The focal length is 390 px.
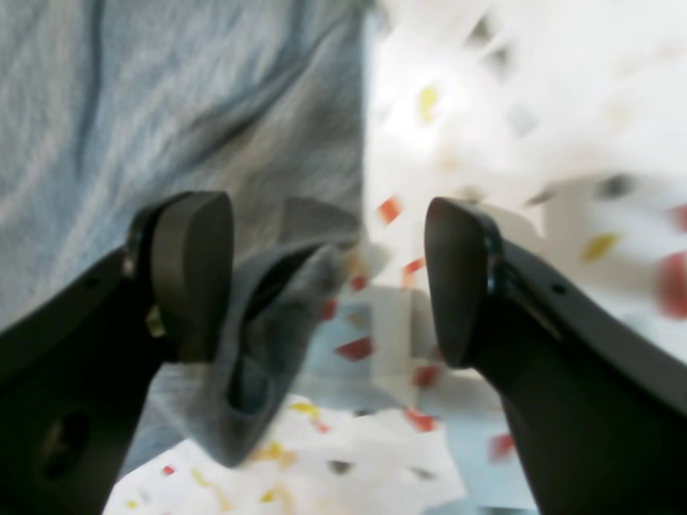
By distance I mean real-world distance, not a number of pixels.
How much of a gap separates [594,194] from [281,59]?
0.103 metres

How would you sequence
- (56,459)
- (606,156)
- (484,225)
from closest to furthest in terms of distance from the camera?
(56,459) < (484,225) < (606,156)

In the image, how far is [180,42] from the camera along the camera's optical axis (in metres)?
0.135

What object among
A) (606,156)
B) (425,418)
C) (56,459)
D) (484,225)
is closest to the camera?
(56,459)

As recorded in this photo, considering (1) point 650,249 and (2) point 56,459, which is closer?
(2) point 56,459

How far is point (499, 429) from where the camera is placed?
13.8 cm

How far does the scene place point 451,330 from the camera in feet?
0.309

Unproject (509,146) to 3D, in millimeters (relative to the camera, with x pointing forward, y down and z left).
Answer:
(115, -32, -47)

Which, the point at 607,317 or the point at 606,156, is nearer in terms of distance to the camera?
the point at 607,317

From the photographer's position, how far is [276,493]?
7.01 inches

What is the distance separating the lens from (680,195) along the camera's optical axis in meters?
0.107

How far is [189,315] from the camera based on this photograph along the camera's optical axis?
0.083m

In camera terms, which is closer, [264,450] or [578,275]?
[578,275]

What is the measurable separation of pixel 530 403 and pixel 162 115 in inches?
5.83

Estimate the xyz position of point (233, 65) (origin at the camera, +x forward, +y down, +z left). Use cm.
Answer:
(13.2, -6.6, 3.8)

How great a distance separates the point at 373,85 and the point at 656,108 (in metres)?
0.075

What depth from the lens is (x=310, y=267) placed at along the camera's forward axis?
0.426 feet

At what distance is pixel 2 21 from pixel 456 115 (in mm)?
187

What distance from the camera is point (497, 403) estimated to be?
13.6cm

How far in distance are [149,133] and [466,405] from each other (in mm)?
155

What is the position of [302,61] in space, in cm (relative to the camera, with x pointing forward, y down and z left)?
(12.6, -6.3, 1.3)

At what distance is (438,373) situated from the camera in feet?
0.457

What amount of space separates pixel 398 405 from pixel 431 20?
0.128 meters
